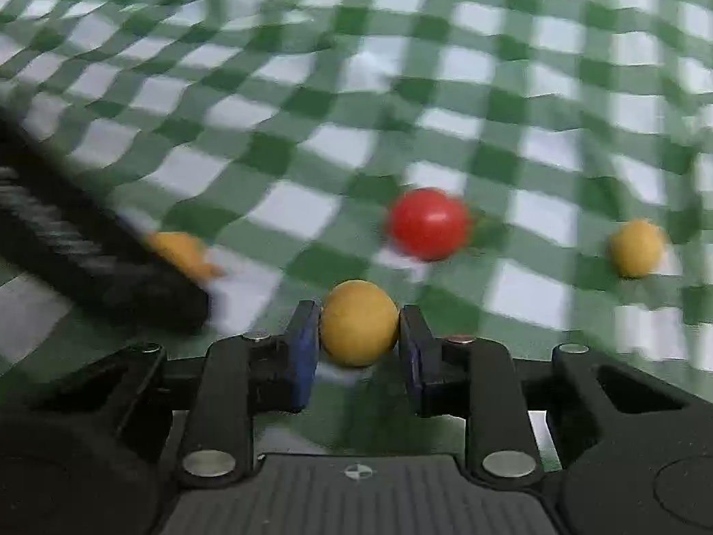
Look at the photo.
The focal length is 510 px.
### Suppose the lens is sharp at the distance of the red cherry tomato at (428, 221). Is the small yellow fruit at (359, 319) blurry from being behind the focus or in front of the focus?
in front of the focus

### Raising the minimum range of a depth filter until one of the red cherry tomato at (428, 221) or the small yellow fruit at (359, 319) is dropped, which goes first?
the small yellow fruit

